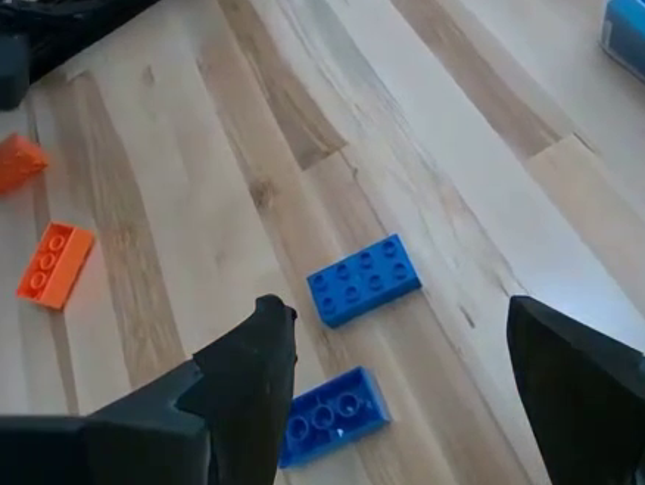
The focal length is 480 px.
(1) How big is the orange brick at [58, 260] along its longest side? Tell me briefly.
Solution: It's about 2.6 inches long.
(2) Would the orange brick at [58, 260] go between two walls 0.8 inches apart? Write 1 for yes and 0 for no.
Solution: 0
(3) Can you tell how far the blue block at [339, 412] is from the camera? Tell me briefly.
Solution: Estimated at 10.4 inches.
